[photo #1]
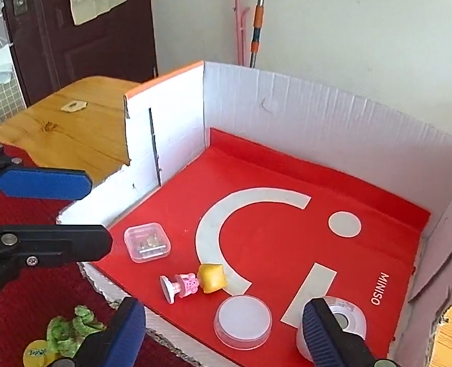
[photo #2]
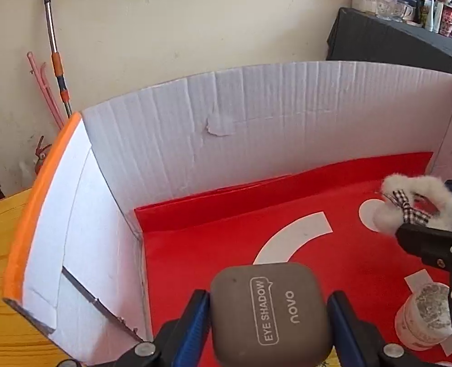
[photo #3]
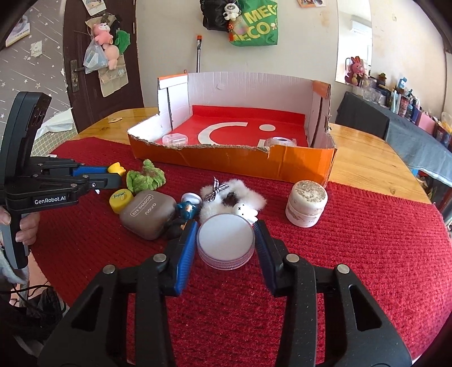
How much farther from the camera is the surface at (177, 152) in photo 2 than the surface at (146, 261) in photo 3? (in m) 0.10 m.
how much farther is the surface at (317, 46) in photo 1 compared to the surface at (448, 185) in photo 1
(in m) 0.95 m.
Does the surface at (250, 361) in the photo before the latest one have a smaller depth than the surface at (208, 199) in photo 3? Yes.
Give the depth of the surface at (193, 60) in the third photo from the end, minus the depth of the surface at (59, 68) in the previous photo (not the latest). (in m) 0.72 m.
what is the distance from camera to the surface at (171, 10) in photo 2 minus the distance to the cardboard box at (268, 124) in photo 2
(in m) 0.74 m.
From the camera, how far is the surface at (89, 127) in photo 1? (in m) 0.45 m.
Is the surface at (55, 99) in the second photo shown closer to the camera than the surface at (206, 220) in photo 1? No.
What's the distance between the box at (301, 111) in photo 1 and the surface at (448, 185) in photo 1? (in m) 0.15 m.
